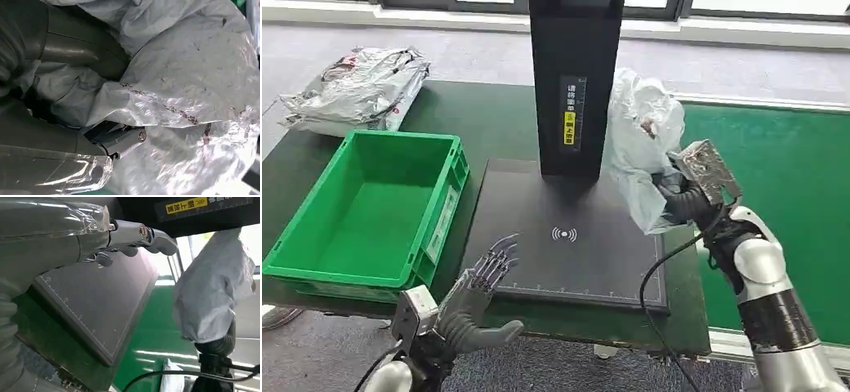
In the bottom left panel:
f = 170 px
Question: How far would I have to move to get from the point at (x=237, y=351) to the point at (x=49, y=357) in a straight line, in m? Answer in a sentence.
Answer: In the real scene, the point at (x=237, y=351) and the point at (x=49, y=357) are separated by 3.537 m, point to point.

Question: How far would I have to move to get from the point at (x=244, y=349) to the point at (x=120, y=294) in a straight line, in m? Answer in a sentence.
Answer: In the real scene, the point at (x=244, y=349) and the point at (x=120, y=294) are separated by 3.411 m, point to point.

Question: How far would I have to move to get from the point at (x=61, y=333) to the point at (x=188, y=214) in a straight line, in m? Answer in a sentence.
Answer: In the real scene, the point at (x=61, y=333) and the point at (x=188, y=214) are separated by 0.370 m, point to point.

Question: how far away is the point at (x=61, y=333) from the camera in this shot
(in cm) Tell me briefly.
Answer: The depth of the point at (x=61, y=333) is 33.2 cm.

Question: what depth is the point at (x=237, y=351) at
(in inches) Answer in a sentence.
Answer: The point at (x=237, y=351) has a depth from the camera of 119.4 in.

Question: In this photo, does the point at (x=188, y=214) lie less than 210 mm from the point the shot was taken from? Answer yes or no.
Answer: No

